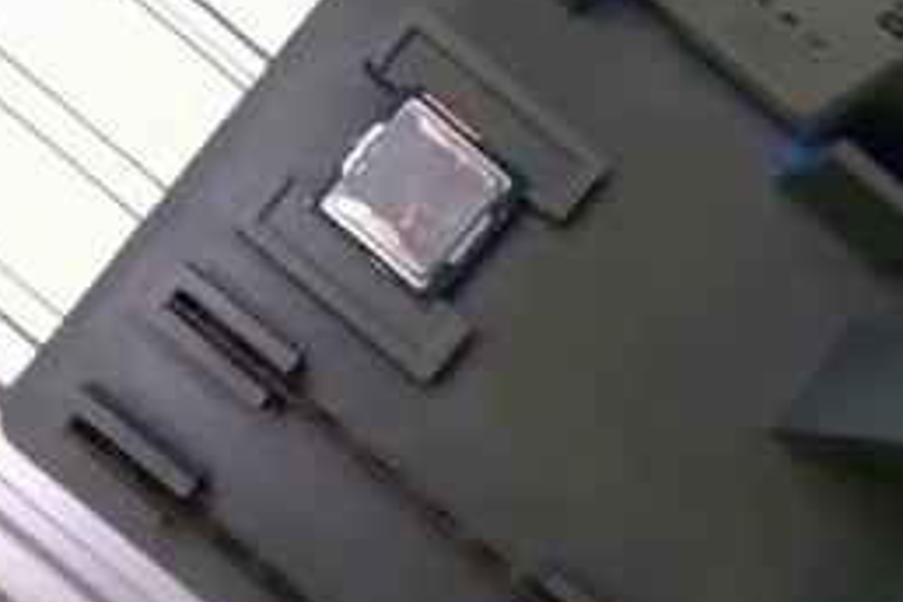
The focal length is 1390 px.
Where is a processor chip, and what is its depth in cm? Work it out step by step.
Location: (421, 194)
Endpoints: (358, 141), (477, 245)
Size in the image = sqrt((477 - 358)**2 + (245 - 141)**2) = 158 px
Physical size ~ 3.5 cm
Depth = focal length * physical size / size in the image = 1390 * 3.5 / 158 = 30.8 cm
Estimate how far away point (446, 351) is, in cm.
31.1
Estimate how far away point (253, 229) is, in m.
0.310
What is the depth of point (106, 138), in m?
0.327
